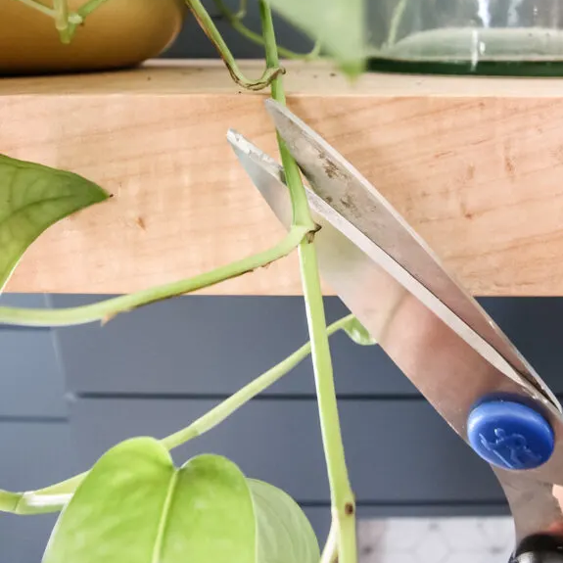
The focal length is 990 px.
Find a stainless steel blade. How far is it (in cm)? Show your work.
Pixel: (389, 233)
Edge pixels: (265, 104), (557, 404)
Span in the image = √((557 - 265)² + (404 - 104)²) = 419 px
Real span ≈ 8.9 cm
Depth = focal length × real span / span in the image = 990 × 8.9 / 419 = 21.0 cm
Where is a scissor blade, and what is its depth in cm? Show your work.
Pixel: (393, 304)
Edge pixels: (227, 135), (535, 397)
Span in the image = √((535 - 227)² + (397 - 135)²) = 404 px
Real span ≈ 8.8 cm
Depth = focal length × real span / span in the image = 990 × 8.8 / 404 = 21.6 cm
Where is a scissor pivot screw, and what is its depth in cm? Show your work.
Pixel: (509, 434)
Edge pixels: (469, 415), (551, 451)
Span in the image = √((551 - 469)² + (451 - 415)²) = 90 px
Real span ≈ 1.9 cm
Depth = focal length × real span / span in the image = 990 × 1.9 / 90 = 20.9 cm
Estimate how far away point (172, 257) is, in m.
0.222
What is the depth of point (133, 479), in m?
0.174
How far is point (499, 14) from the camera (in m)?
0.287
